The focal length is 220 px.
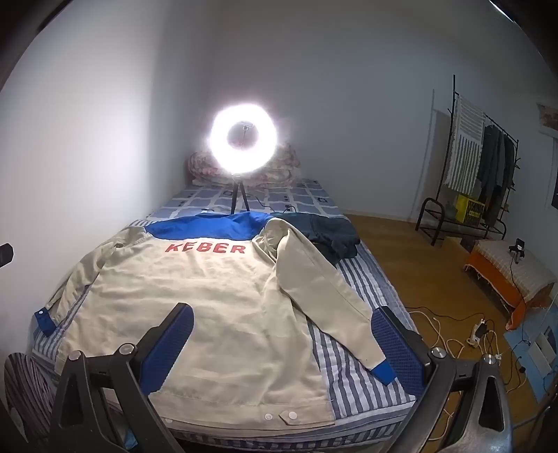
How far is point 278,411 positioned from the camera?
251 mm

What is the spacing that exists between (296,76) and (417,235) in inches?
75.05

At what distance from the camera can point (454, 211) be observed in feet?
5.518

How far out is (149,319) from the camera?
0.381 meters

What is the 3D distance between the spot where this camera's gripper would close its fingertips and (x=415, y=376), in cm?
9.0

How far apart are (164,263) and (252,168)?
0.550 metres

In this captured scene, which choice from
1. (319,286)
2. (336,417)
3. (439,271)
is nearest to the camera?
(336,417)

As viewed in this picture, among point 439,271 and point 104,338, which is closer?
point 104,338

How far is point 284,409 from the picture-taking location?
253 mm

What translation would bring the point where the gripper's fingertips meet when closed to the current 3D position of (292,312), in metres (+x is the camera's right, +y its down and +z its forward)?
(0.038, 0.111, 0.308)

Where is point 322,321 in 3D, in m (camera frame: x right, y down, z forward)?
(0.104, 0.171, 0.433)

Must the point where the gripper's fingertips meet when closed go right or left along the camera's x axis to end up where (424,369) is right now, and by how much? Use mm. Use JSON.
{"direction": "right", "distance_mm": 57}

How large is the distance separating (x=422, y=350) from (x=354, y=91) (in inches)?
85.69

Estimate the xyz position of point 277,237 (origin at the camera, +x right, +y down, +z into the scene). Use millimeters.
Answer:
(9, -14, 646)

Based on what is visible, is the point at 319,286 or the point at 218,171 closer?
the point at 319,286

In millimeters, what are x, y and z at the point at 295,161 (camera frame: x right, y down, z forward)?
(142, -542, 1383)

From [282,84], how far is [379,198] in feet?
4.900

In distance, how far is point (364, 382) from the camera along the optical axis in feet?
0.997

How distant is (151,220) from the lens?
87.7 cm

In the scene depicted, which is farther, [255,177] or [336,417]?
[255,177]

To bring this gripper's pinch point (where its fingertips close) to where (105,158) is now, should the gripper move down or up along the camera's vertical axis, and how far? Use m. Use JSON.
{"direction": "up", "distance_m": 0.342}

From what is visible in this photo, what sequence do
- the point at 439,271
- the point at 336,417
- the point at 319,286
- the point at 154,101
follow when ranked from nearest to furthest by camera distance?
the point at 336,417, the point at 319,286, the point at 154,101, the point at 439,271

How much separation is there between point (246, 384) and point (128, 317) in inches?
11.81

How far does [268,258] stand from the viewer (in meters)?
0.599

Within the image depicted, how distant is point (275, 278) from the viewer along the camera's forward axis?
53.5 cm

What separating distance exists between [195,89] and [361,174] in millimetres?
1666

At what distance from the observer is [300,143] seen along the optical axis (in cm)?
179.8
